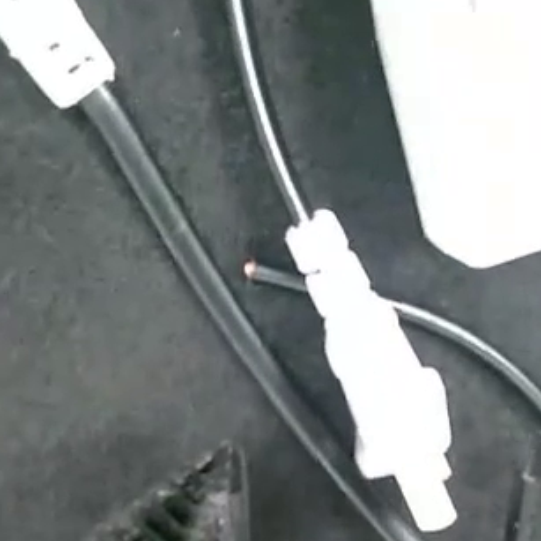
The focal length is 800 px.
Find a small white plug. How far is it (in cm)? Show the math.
Pixel: (376, 381)
Opposite edges: (333, 214), (434, 531)
Apparent size = sqrt((434 - 333)^2 + (531 - 214)^2) = 333 px
Physical size: about 5.5 cm
Depth = focal length * physical size / apparent size = 800 * 5.5 / 333 = 13.2 cm
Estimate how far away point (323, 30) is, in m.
0.116
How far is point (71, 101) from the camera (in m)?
0.114
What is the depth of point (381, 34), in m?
0.115
